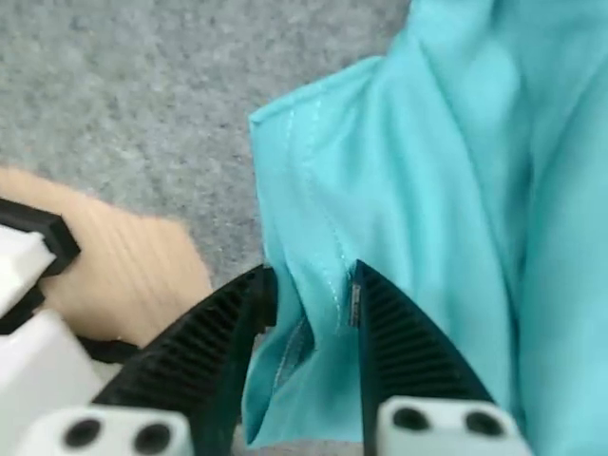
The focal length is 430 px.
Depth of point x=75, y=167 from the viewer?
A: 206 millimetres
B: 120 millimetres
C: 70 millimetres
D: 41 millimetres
B
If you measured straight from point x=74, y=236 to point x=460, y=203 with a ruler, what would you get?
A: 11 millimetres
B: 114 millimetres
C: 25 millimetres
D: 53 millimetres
B
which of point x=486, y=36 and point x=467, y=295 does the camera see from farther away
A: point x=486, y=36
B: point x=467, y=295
B
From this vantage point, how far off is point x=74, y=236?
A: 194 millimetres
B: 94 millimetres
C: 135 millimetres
C
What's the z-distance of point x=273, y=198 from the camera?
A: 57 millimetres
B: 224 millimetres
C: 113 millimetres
C
